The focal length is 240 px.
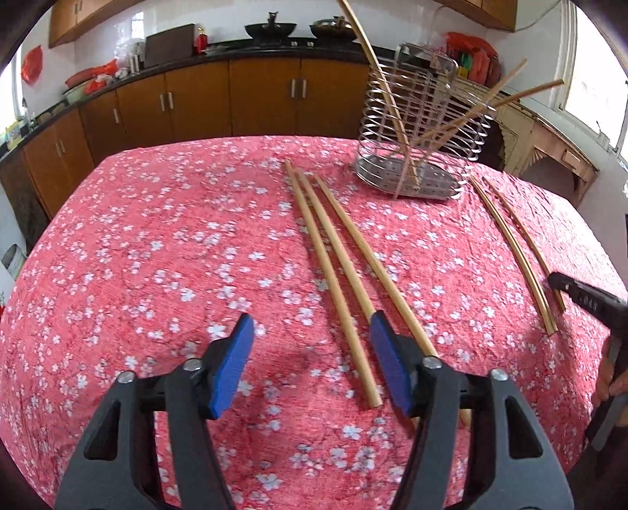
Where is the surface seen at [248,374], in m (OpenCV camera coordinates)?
(-0.036, 0.067, 0.121)

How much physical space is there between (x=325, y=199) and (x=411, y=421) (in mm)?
201

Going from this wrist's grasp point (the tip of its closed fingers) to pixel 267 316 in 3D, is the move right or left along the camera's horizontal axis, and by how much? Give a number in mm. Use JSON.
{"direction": "left", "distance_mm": 29}

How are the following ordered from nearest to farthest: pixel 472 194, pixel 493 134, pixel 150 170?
pixel 150 170, pixel 472 194, pixel 493 134

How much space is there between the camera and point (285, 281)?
0.165m

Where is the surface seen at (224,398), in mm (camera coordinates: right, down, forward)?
(-29, 47, 66)

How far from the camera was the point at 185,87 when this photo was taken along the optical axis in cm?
94.2

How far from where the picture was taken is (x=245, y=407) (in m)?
0.108

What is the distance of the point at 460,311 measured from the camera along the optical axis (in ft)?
0.517

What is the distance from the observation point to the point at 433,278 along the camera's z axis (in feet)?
0.580

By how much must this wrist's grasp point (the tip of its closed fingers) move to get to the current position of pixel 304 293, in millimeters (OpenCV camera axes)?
(-6, -9, 30)

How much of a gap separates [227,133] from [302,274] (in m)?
1.360

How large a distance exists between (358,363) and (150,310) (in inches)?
5.58

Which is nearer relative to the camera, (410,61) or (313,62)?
(313,62)

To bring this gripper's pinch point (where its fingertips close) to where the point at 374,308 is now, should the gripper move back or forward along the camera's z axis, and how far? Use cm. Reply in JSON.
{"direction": "forward", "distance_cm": 2.6}

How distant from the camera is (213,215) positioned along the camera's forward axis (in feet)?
0.673

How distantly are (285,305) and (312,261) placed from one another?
0.136 feet

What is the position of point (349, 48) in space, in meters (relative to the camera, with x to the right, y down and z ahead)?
(0.235, -1.328, 1.124)

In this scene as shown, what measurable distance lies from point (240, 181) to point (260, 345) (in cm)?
17.8

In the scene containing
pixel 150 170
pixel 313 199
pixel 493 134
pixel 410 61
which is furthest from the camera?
pixel 410 61

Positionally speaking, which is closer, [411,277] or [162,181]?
[411,277]

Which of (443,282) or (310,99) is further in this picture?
(310,99)

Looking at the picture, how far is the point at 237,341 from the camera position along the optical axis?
0.292ft

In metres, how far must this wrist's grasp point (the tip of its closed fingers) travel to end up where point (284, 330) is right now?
0.023

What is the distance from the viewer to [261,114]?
1155 mm

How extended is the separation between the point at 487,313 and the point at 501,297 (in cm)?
2.9

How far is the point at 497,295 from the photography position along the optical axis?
6.65 inches
